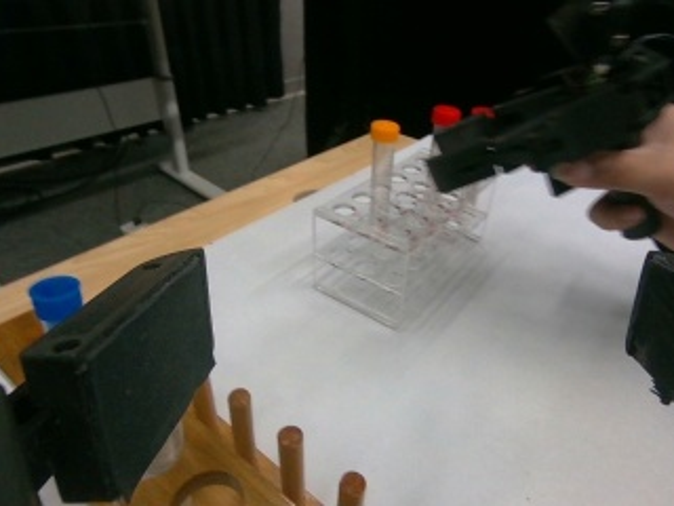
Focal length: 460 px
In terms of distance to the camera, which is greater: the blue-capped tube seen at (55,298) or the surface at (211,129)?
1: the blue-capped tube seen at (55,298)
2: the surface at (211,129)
2
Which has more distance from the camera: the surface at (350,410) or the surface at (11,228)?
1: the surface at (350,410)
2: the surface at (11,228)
2
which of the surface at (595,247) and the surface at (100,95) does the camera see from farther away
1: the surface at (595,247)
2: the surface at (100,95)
2
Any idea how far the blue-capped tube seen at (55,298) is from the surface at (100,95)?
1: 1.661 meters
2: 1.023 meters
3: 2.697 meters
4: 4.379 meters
1
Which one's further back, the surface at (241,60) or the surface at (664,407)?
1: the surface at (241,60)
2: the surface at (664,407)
1
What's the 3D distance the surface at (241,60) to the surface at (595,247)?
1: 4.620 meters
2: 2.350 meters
2
